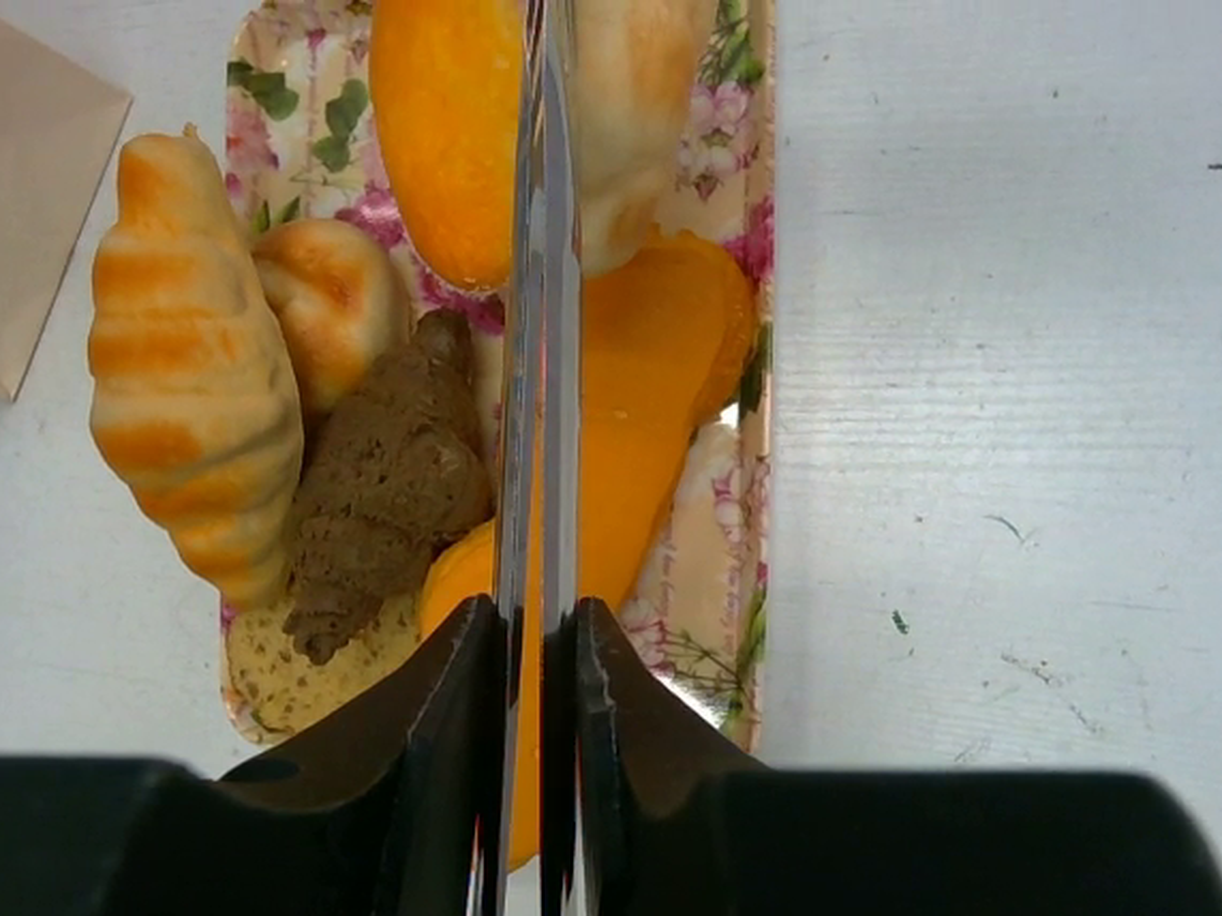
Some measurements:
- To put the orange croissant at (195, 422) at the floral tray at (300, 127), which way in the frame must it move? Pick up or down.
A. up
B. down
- A
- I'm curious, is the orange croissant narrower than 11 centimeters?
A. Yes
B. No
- A
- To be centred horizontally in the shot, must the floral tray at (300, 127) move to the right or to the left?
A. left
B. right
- B
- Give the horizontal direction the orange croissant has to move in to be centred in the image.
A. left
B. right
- B
